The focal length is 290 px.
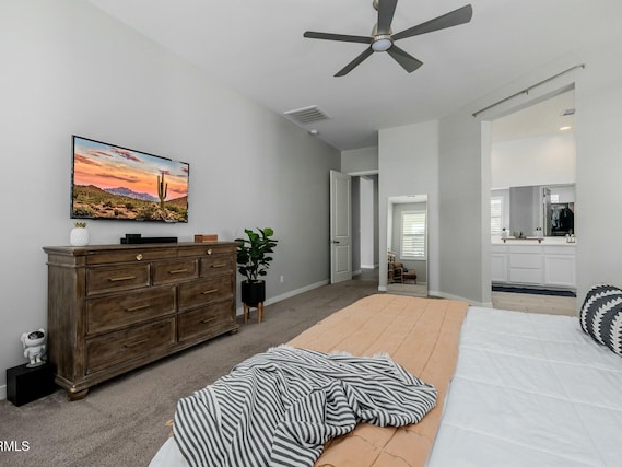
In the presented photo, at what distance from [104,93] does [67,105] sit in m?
0.34

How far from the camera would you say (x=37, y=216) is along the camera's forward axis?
207 cm

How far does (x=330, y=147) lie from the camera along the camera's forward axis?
643 cm

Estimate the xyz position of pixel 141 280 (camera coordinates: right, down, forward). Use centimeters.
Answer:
(-133, 37, 224)

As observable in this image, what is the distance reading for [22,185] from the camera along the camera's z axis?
6.53ft

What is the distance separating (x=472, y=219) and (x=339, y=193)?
2.68 meters

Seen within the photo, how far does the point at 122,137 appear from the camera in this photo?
102 inches

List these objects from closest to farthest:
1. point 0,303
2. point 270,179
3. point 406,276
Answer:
1. point 0,303
2. point 270,179
3. point 406,276

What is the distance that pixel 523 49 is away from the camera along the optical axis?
10.4ft

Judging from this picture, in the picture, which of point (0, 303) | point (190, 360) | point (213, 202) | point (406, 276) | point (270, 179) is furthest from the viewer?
point (406, 276)

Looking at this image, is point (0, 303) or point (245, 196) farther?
point (245, 196)

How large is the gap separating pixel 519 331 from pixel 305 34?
2567 mm

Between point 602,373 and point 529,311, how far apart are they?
3.48 meters

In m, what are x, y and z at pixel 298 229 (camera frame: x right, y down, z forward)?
(-0.22, -0.08, 5.26)

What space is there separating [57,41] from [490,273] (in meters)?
5.50

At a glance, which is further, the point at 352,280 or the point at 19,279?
the point at 352,280

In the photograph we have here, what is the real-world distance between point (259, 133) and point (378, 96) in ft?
5.86

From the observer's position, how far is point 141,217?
2.70 metres

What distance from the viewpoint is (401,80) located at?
3721 mm

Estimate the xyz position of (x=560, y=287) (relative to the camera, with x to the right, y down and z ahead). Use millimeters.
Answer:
(4458, 960, 5386)

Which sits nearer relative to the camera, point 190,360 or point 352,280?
point 190,360

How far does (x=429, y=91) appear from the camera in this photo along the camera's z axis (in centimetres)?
406

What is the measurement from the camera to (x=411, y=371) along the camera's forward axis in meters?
1.19
